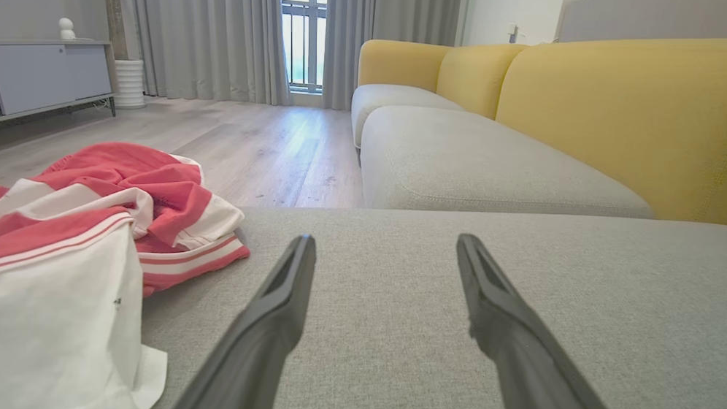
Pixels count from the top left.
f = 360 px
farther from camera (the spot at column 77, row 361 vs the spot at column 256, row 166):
The spot at column 256, row 166
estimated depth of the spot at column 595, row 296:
29.0 cm
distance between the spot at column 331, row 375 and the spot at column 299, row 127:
267.6 cm
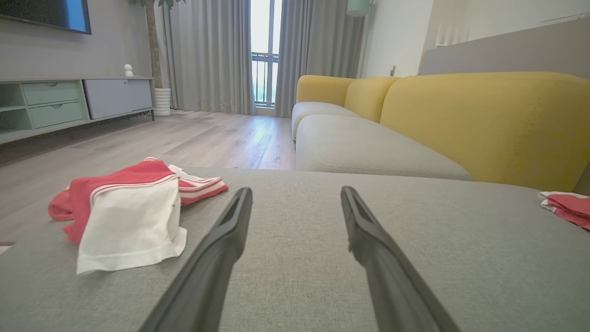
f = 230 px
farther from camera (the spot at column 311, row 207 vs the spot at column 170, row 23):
The spot at column 170, row 23
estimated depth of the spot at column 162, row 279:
22.3 cm
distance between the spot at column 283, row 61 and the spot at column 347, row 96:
141.0 cm
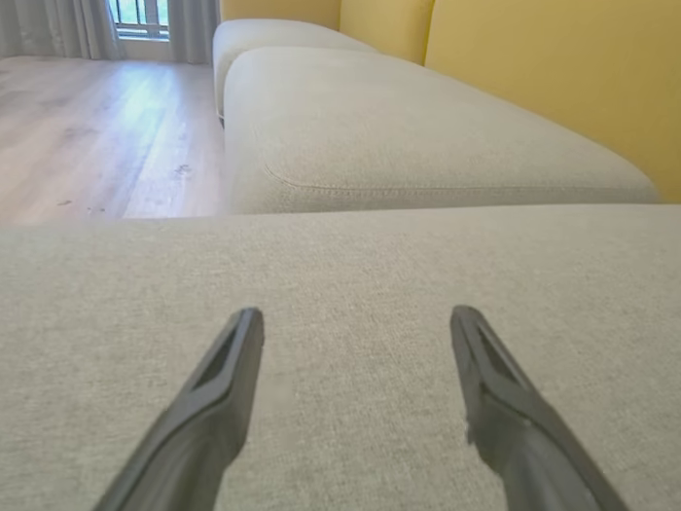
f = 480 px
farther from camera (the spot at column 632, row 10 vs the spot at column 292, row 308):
The spot at column 632, row 10
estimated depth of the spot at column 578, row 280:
25.9 cm
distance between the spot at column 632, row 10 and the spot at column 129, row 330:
87.1 cm
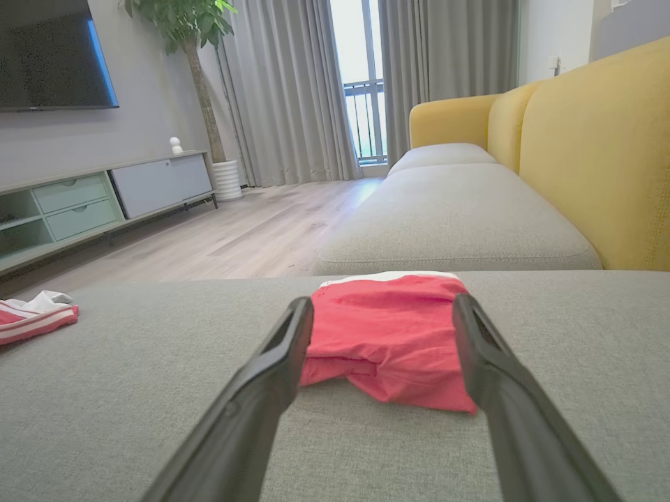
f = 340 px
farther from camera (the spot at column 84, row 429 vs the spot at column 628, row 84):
The spot at column 628, row 84
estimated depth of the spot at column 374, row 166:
383.7 cm
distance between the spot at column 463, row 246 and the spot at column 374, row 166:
335.5 cm
